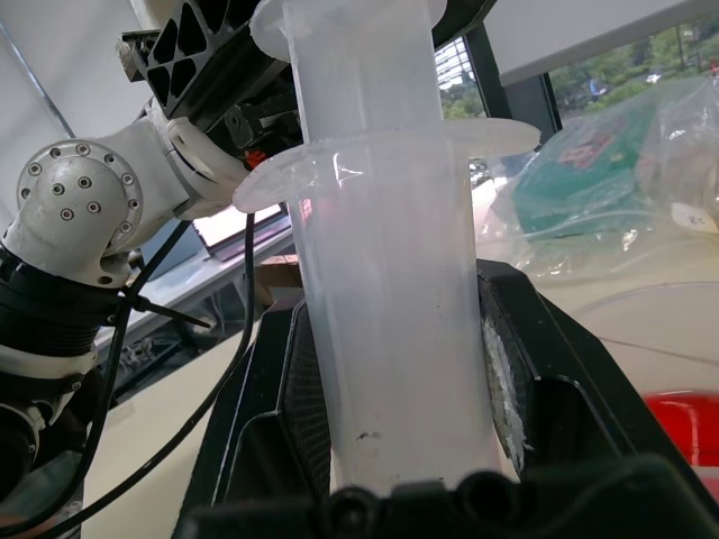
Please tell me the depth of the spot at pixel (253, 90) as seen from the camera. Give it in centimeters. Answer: 11.0 centimeters
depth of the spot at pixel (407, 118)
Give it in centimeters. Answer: 8.1 centimeters
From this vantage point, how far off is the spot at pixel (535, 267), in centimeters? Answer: 43.5 centimeters
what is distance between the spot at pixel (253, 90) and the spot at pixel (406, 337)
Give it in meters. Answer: 0.074 meters
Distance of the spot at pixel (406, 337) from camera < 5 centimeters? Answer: nope
